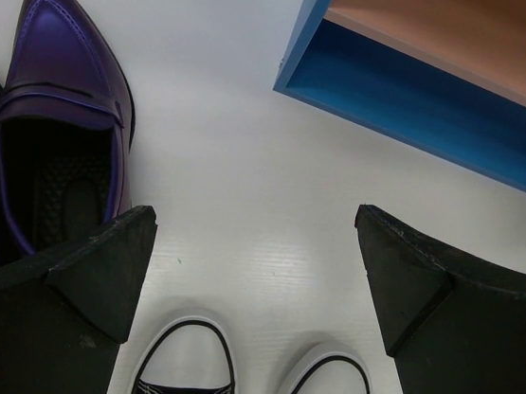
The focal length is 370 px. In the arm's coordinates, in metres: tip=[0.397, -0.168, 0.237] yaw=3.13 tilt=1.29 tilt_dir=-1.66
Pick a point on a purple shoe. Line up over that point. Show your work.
Purple shoe: at (63, 119)
Where the gripper would land: (205, 275)
Offset right in the picture ≈ -0.119 m
Offset up in the picture ≈ 0.099 m
Picture right, in the arm's axes = (cos(yaw), sin(yaw)) = (cos(3.13), sin(3.13)) = (-1.000, 0.012)
Picture up, in the arm's axes = (-sin(yaw), cos(yaw)) = (-0.012, -1.000)
Move = offset right × picture right + offset up × picture up = -0.119 × (-1.000, 0.012) + 0.099 × (-0.012, -1.000) = (0.118, -0.100) m
Goal = tip + move = (0.397, -0.168) + (0.118, -0.100) = (0.515, -0.268) m
Length of the move = √(0.118² + (-0.100)²) = 0.155 m
Lined up before moving (within 0.02 m)? 0.155 ≥ 0.02, so no
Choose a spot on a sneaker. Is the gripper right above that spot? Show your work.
Sneaker: at (188, 358)
Where the gripper would land: (205, 275)
Offset right in the picture ≈ -0.013 m
Offset up in the picture ≈ -0.067 m
Picture right, in the arm's axes = (cos(yaw), sin(yaw)) = (cos(3.13), sin(3.13)) = (-1.000, 0.012)
Picture up, in the arm's axes = (-sin(yaw), cos(yaw)) = (-0.012, -1.000)
Move = offset right × picture right + offset up × picture up = -0.013 × (-1.000, 0.012) + (-0.067) × (-0.012, -1.000) = (0.014, 0.067) m
Goal = tip + move = (0.397, -0.168) + (0.014, 0.067) = (0.411, -0.101) m
Length of the move = √(0.014² + 0.067²) = 0.068 m
Lined up (within 0.02 m)? 0.068 ≥ 0.02, so no
